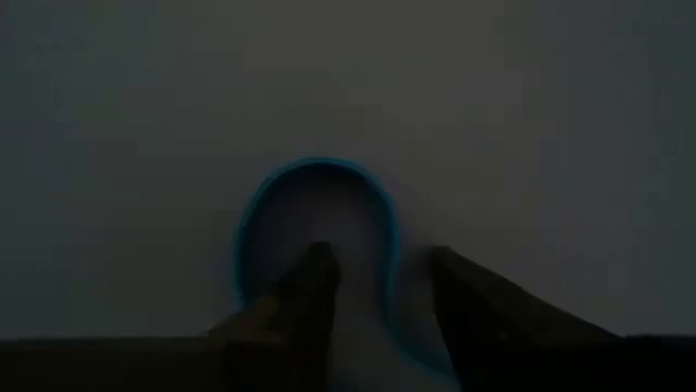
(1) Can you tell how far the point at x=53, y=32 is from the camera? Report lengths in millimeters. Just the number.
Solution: 88
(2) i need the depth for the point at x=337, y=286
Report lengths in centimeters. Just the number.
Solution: 10.0
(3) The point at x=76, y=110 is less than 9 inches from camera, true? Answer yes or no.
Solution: yes
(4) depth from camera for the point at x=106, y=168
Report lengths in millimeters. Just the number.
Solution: 92
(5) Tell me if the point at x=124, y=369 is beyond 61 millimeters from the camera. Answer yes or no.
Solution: no
